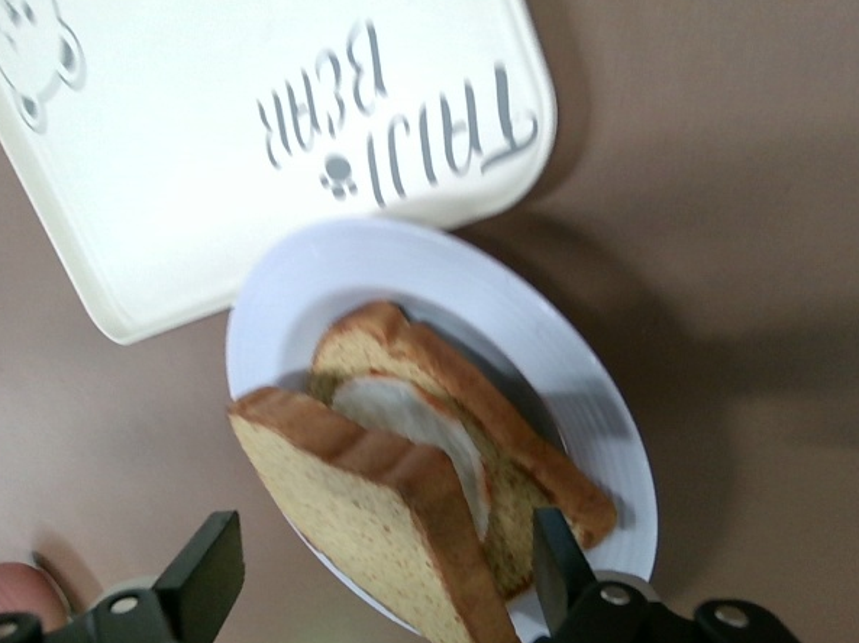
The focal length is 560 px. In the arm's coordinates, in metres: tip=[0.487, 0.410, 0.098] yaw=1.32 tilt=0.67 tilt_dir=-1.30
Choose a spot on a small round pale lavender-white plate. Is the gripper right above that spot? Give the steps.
Small round pale lavender-white plate: at (394, 267)
Where the gripper would land: (410, 500)
Offset right in the picture ≈ -0.045 m
Offset up in the picture ≈ 0.051 m
Picture right, in the arm's axes = (cos(yaw), sin(yaw)) = (cos(1.32), sin(1.32)) = (0.248, 0.969)
Picture up, in the arm's axes = (-sin(yaw), cos(yaw)) = (-0.969, 0.248)
Move = offset right * picture right + offset up * picture up = -0.045 * (0.248, 0.969) + 0.051 * (-0.969, 0.248) = (-0.061, -0.031) m
New position = tip + move = (0.487, 0.410) + (-0.061, -0.031) = (0.426, 0.379) m
Distance to move = sqrt((-0.061)^2 + (-0.031)^2) = 0.068 m
Lined up (within 0.02 m)? 0.068 >= 0.02, so no
